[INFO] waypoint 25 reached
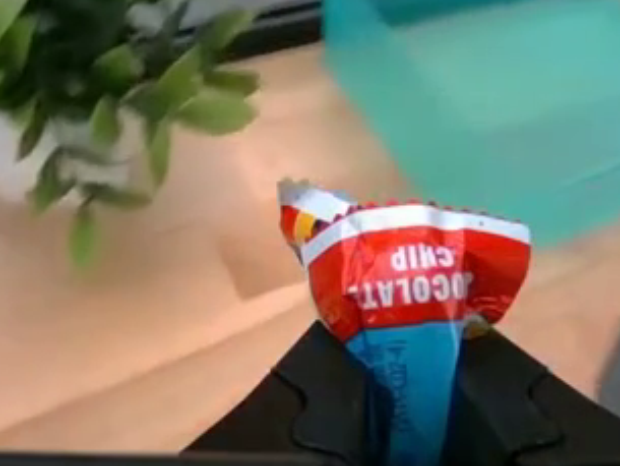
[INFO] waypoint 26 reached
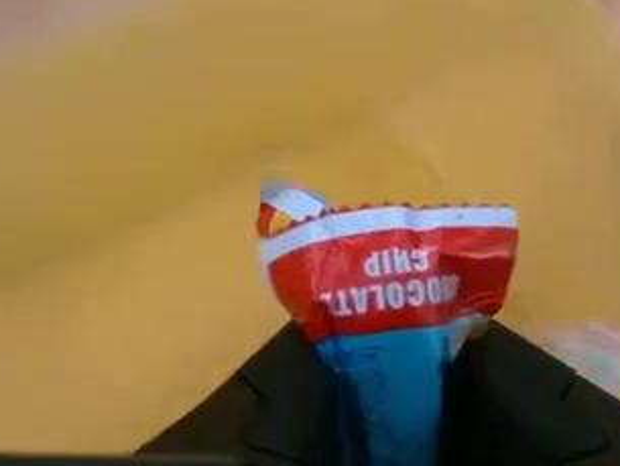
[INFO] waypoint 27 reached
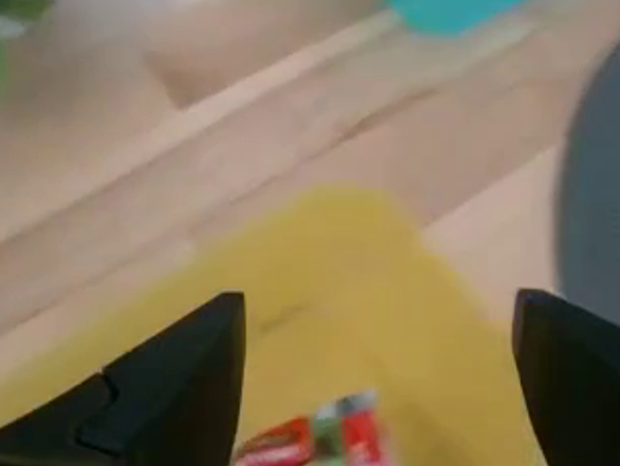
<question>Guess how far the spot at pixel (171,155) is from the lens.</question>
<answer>approximately 9.9 inches</answer>
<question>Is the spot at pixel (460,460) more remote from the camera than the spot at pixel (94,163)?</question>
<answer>no</answer>
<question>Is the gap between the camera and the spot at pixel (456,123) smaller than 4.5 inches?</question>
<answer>no</answer>
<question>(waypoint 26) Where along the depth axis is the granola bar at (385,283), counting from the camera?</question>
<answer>approximately 3.1 inches</answer>
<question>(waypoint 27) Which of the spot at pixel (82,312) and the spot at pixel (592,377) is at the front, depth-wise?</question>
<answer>the spot at pixel (592,377)</answer>
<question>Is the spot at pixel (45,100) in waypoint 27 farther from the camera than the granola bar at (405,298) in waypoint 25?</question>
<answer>yes</answer>
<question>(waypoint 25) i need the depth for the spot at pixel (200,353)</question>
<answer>approximately 10.7 inches</answer>
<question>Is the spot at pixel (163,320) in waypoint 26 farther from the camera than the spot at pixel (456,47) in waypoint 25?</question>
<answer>no</answer>
